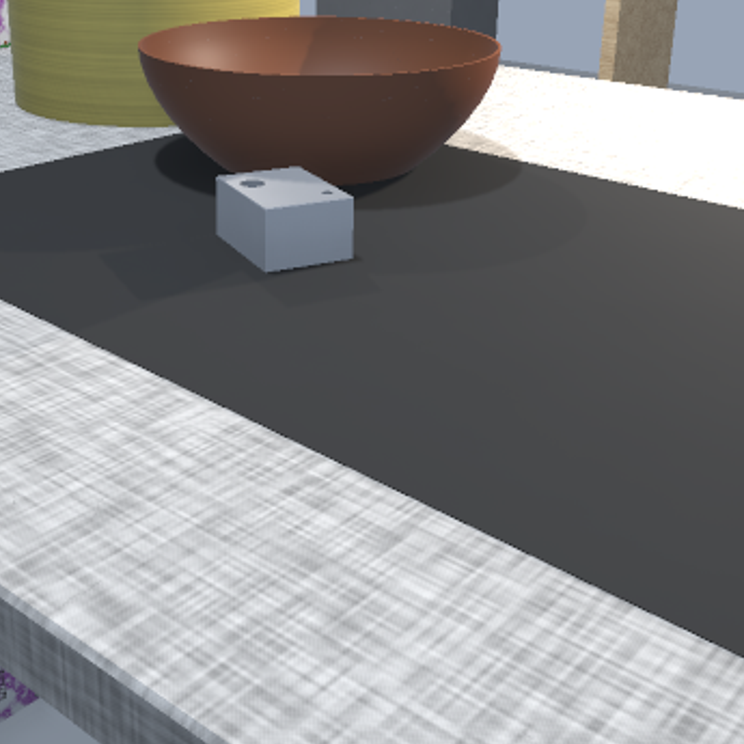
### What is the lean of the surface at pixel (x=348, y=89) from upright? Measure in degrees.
9

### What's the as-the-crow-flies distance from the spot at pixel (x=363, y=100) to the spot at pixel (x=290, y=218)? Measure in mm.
115

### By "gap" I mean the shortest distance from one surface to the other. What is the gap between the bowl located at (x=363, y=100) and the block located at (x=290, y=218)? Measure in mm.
37

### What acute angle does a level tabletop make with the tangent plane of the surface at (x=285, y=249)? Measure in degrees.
90

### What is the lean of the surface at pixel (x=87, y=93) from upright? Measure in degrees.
0

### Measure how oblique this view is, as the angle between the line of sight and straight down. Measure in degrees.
65

